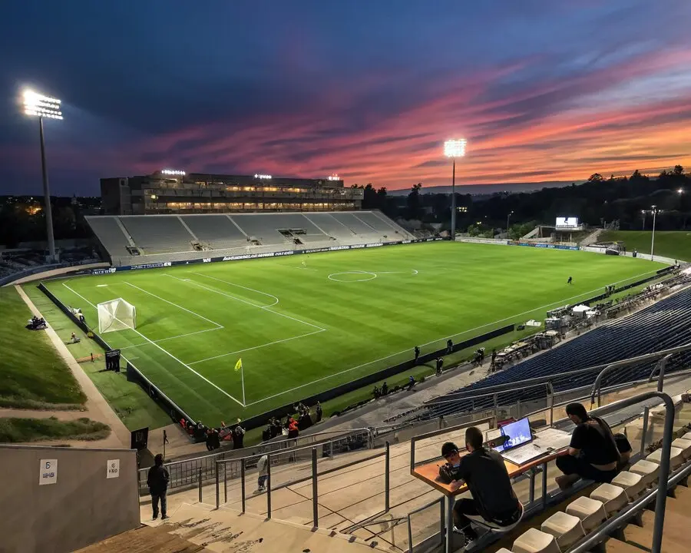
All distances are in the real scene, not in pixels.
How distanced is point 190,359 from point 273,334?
18.0 ft

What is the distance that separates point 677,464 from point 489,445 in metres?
2.22

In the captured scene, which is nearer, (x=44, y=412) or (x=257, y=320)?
(x=44, y=412)

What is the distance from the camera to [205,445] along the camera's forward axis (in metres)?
16.4

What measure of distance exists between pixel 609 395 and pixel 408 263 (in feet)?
155

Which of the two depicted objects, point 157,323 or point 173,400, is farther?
point 157,323

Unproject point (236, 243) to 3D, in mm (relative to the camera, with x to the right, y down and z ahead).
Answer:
(-16911, -5079, 72500)

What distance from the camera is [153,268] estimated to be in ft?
189

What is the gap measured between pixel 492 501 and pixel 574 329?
997 inches

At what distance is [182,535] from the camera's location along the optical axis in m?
6.91

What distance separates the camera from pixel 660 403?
6.12m

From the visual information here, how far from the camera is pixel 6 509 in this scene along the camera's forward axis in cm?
621

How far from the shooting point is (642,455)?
236 inches

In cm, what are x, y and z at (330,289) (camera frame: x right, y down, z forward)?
(-132, 118, 4106)

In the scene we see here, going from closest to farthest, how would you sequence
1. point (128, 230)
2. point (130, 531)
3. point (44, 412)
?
point (130, 531)
point (44, 412)
point (128, 230)

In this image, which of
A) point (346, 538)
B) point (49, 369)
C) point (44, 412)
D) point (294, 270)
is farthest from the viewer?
point (294, 270)

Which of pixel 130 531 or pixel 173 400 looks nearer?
pixel 130 531

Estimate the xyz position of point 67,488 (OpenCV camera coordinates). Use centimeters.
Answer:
(-418, 318, 699)

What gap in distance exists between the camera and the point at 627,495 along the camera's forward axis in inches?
188

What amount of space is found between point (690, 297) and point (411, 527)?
29.5 meters

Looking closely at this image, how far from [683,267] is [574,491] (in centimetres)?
5596

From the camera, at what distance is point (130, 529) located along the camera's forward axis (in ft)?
26.1

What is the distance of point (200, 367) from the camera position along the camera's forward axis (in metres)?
23.8
